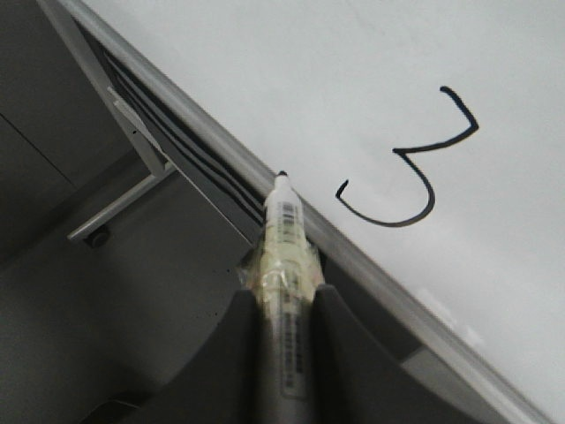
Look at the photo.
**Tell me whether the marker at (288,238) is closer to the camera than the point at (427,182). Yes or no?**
Yes

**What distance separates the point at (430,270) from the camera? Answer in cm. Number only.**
23.5

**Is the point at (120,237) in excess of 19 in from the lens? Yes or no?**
Yes

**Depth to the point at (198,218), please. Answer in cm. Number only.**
120.5

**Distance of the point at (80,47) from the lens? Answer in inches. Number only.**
29.5

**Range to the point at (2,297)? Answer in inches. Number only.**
45.1

